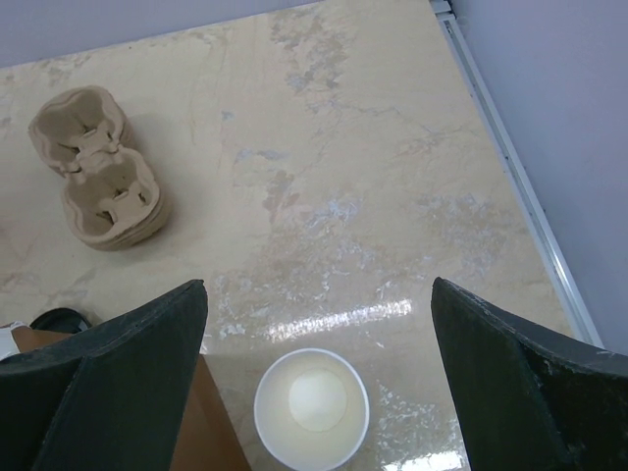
* **the point at (326,233) depth (inches):** 19
* **the point at (472,77) camera distance (inches):** 22
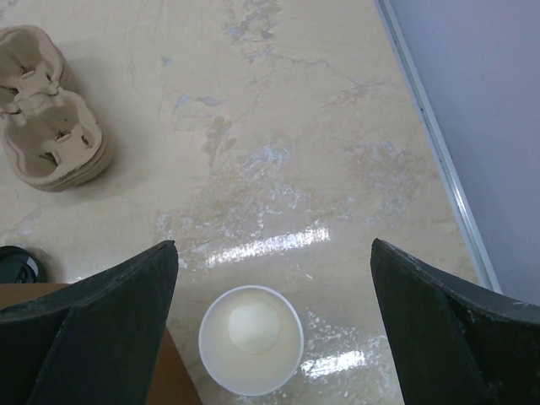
* **the point at (306,62) depth (inches):** 19
* **the point at (433,37) camera distance (inches):** 19
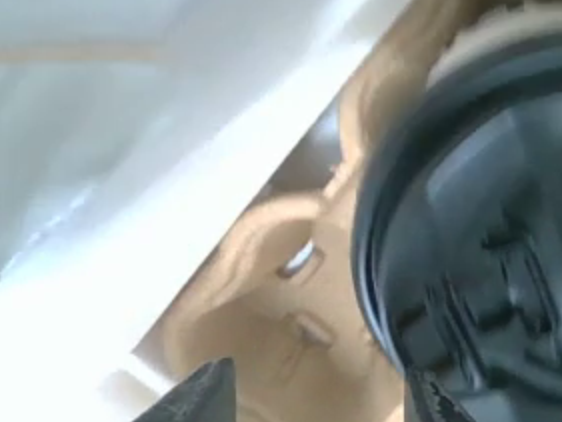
* **the point at (557,365) depth (inches):** 6
* **the point at (427,265) camera distance (inches):** 6
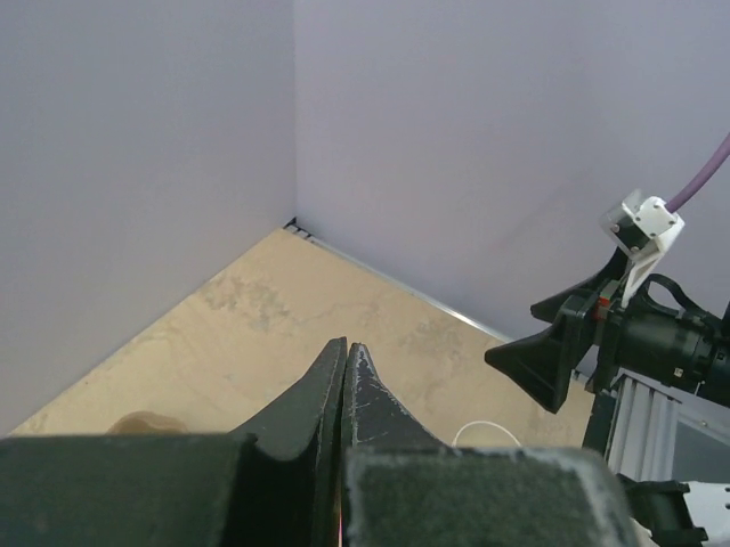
* **the point at (467,38) depth (inches):** 24
* **the point at (207,94) camera distance (inches):** 26
